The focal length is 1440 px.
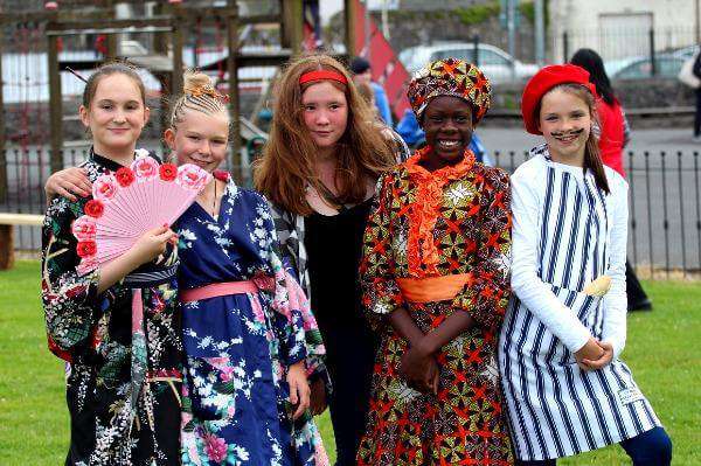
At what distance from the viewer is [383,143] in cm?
528

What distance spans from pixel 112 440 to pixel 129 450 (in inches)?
2.3

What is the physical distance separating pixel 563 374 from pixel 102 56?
12.7 m

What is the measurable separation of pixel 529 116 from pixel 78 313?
1704mm

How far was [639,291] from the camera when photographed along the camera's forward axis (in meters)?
9.88

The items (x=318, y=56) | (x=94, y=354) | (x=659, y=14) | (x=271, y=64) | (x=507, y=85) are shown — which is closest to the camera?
(x=94, y=354)

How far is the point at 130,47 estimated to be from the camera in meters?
19.8

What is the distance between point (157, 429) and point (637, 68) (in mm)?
28660

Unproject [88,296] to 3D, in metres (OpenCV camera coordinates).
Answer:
(-0.79, 0.19, 4.36)

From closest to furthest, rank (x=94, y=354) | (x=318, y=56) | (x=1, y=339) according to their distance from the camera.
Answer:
(x=94, y=354) → (x=318, y=56) → (x=1, y=339)

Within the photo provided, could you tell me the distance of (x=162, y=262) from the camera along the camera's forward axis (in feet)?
14.4

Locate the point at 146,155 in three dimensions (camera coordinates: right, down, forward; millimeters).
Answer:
(-651, -246, 4613)

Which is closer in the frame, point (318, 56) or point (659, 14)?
point (318, 56)

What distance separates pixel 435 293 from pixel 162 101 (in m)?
1.25

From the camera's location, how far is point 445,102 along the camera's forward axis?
4.79 metres

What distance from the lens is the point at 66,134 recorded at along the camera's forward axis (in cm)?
2772

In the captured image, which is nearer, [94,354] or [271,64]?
[94,354]

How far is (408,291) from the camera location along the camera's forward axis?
4.79 metres

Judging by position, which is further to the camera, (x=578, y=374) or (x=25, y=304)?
(x=25, y=304)

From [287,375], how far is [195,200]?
66 cm

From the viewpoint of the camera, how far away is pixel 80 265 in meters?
4.38

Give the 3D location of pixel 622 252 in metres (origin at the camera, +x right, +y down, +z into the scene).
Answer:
(0.92, 0.07, 4.90)

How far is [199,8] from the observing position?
51.4 ft
